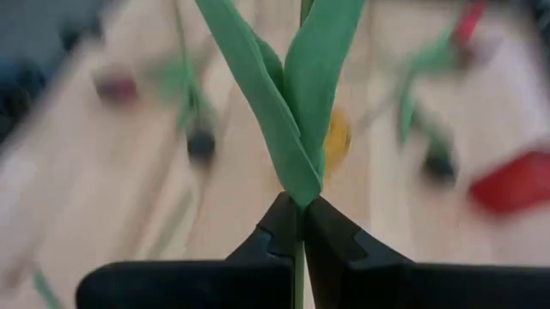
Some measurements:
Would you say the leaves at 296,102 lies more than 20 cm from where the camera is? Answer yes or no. no
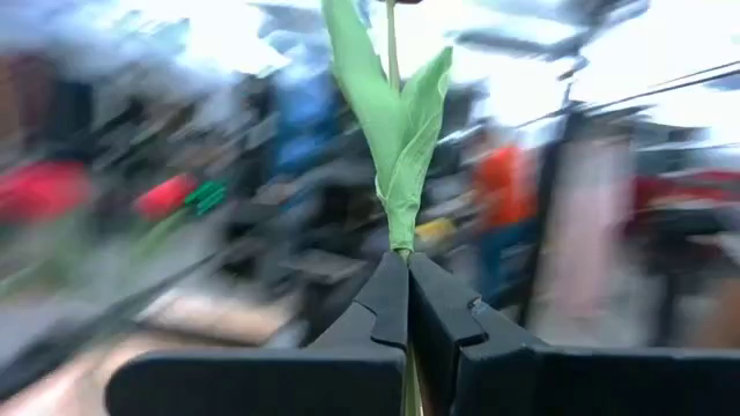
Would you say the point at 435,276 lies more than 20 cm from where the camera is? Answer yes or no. no
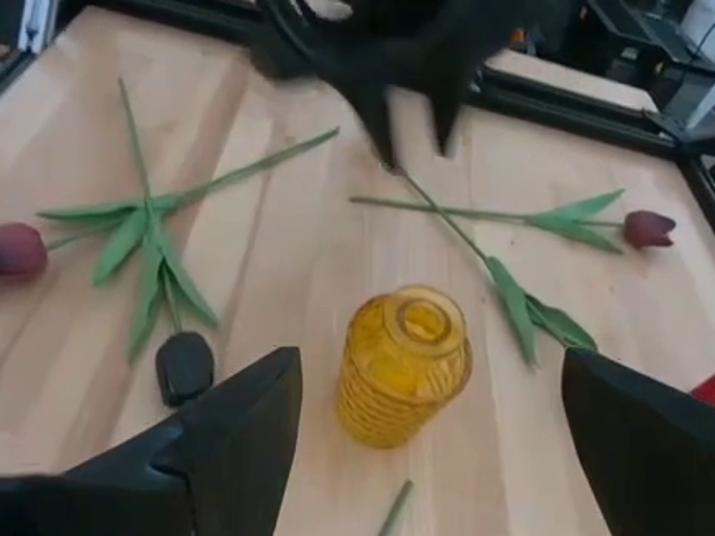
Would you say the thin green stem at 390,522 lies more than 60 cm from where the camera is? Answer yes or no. no
